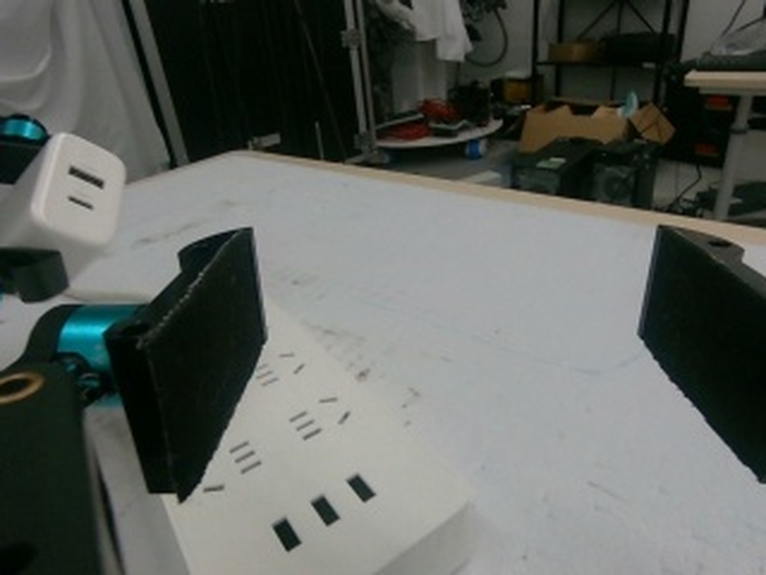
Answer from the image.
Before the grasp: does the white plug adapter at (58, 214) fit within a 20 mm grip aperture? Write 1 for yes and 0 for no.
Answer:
0
